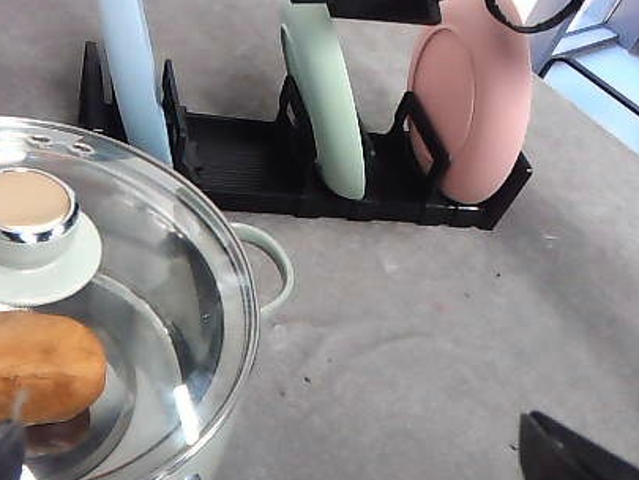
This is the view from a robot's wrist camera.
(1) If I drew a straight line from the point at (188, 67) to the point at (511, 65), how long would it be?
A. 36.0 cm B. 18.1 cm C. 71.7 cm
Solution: A
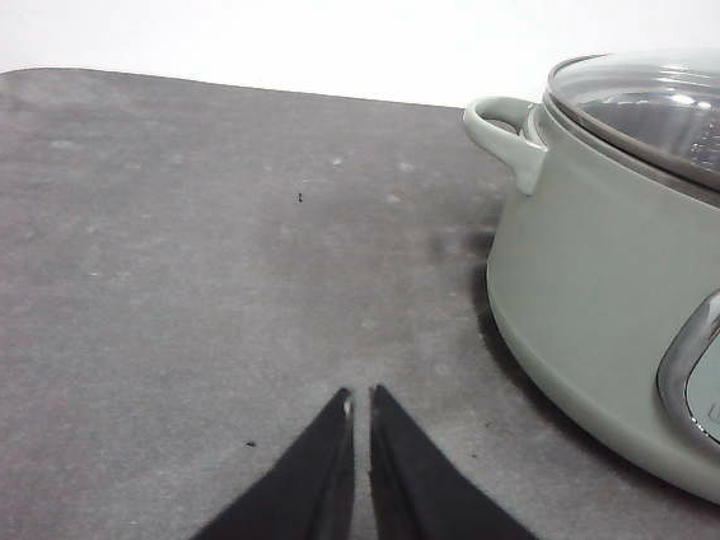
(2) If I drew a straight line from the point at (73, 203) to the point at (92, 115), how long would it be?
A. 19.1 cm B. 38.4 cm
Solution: A
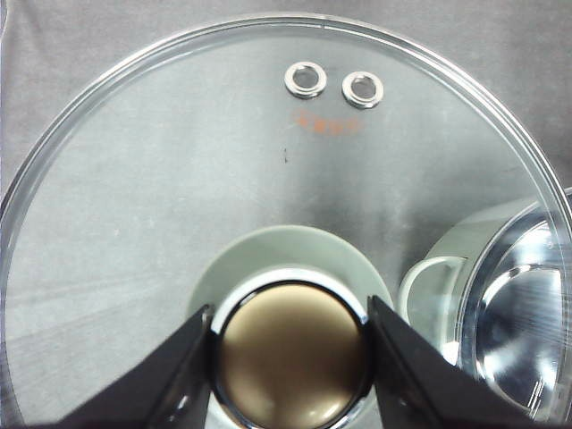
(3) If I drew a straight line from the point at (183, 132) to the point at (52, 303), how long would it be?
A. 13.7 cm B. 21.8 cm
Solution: B
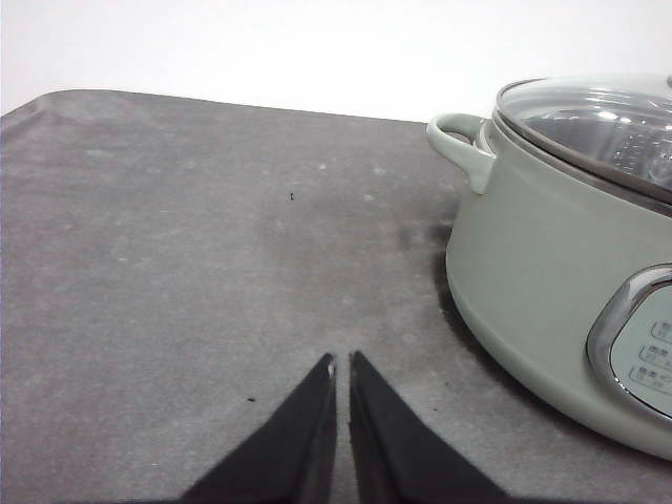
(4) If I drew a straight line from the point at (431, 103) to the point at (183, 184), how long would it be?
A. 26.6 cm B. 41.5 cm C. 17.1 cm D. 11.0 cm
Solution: B
